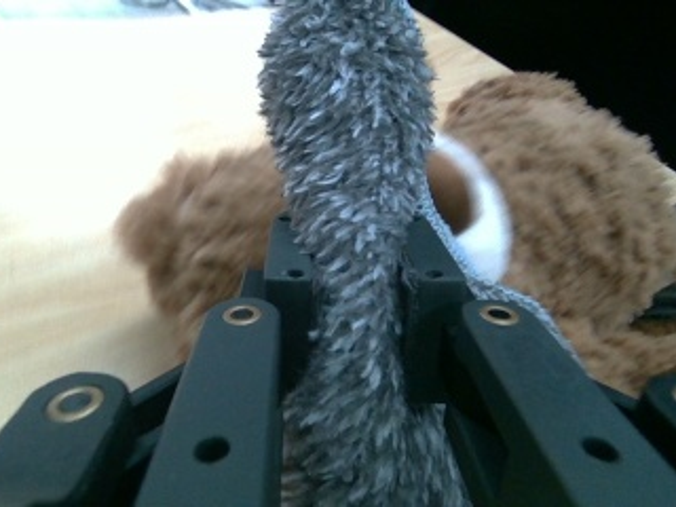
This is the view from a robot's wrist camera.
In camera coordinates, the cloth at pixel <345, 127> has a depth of 3.8 inches.
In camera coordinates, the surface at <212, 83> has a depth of 14.0 inches.
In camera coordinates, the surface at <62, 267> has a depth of 8.3 inches.
